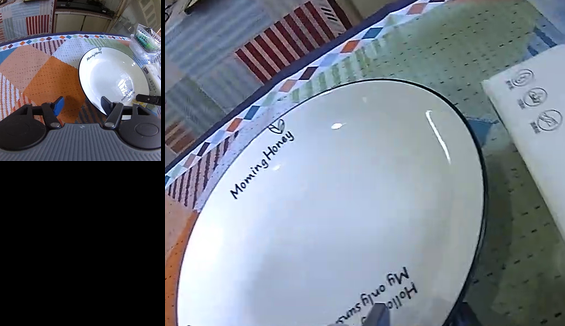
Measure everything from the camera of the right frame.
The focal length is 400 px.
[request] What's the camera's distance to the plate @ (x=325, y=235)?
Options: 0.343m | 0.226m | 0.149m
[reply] 0.226m
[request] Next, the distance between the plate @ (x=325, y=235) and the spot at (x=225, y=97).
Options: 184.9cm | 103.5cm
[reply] 103.5cm
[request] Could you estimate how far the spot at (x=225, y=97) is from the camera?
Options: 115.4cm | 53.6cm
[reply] 115.4cm
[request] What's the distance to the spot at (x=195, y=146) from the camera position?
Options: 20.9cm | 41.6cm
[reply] 41.6cm
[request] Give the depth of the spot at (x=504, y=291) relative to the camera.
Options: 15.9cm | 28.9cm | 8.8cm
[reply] 15.9cm
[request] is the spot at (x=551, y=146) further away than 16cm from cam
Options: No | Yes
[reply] No
